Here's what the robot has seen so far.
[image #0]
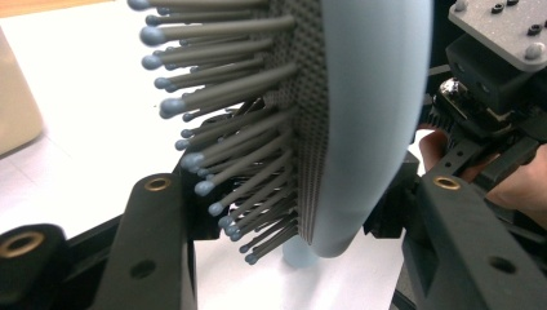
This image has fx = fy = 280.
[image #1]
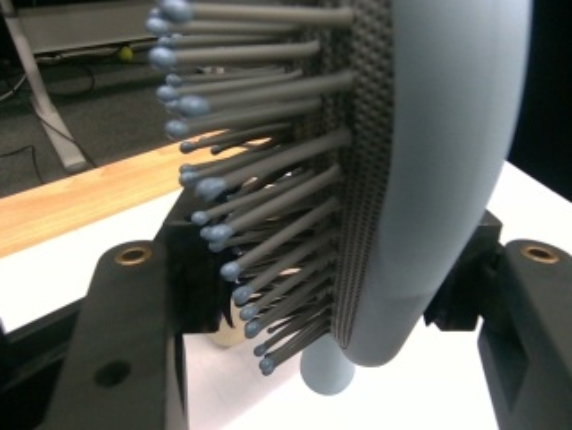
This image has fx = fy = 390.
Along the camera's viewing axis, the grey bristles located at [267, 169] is seven centimetres out.
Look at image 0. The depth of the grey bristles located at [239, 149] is seven centimetres.
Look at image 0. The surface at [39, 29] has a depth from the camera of thirty-three centimetres.
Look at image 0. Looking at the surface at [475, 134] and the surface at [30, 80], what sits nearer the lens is the surface at [475, 134].
